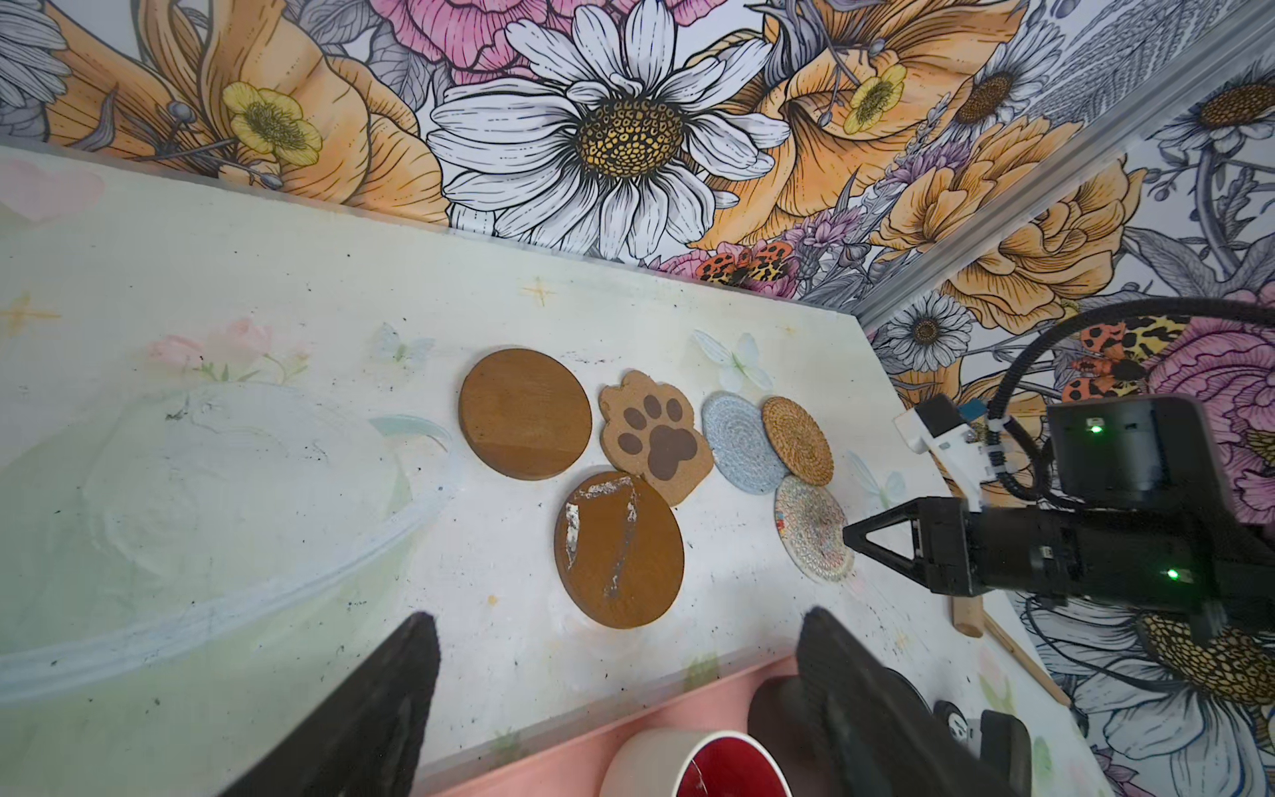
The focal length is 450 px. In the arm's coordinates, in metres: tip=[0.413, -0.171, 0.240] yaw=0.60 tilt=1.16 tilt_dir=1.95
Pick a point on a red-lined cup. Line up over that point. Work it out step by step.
Red-lined cup: pixel (718, 772)
Spot straight below the gripper: (436, 707)
Gap right in the picture ~ 0.166 m
Gap up in the picture ~ -0.031 m
Picture right, in the arm's axes = (cos(yaw), sin(yaw)) = (cos(0.60), sin(0.60)) = (0.825, 0.565)
Picture up, in the arm's axes = (-sin(yaw), cos(yaw)) = (-0.565, 0.825)
Move = gap right * picture right + gap up * picture up = 0.166 * (0.825, 0.565) + (-0.031) * (-0.565, 0.825) = (0.154, 0.068) m
Goal = tip + move = (0.413, -0.171) + (0.154, 0.068) = (0.567, -0.103) m
Distance to move = sqrt(0.154**2 + 0.068**2) = 0.168 m
Lined up to begin with (within 0.02 m)? 0.168 >= 0.02, so no
